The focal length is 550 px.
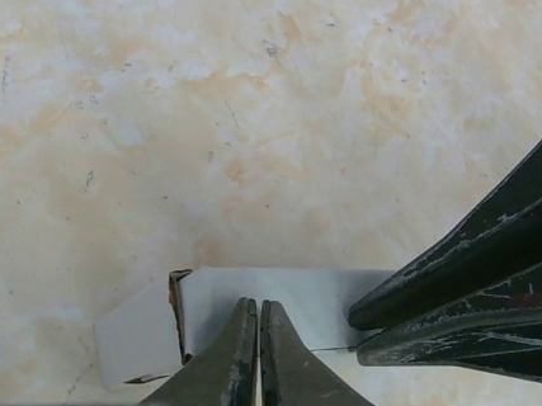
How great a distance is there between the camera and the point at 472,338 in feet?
0.459

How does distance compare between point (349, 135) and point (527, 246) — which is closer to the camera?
point (527, 246)

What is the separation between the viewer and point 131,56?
26.6cm

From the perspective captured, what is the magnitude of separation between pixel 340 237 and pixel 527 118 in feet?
0.766

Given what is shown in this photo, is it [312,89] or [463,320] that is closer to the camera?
[463,320]

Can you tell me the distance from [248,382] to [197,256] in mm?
151

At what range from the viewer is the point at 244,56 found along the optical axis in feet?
1.001

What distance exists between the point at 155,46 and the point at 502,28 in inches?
12.68

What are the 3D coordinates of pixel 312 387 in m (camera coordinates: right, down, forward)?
(0.007, 0.029, 0.086)

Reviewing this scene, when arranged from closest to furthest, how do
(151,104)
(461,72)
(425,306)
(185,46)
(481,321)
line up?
(481,321) → (425,306) → (151,104) → (185,46) → (461,72)

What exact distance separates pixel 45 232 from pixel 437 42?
12.40 inches

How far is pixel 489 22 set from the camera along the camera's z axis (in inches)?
18.23

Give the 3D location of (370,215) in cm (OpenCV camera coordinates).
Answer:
(5.4, 0.7, 30.5)

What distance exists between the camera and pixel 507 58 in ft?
1.489

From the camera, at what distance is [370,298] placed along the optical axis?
161mm

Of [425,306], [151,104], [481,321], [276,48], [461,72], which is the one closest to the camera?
[481,321]

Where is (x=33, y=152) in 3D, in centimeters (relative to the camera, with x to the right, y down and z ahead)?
(-9.7, -2.0, 22.3)

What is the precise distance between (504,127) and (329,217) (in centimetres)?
19.6

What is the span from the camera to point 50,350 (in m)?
0.195

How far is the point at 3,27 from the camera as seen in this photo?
23.8 cm

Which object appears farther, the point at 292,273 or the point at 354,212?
the point at 354,212

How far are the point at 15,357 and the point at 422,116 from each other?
282mm

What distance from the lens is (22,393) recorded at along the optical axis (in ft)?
0.606
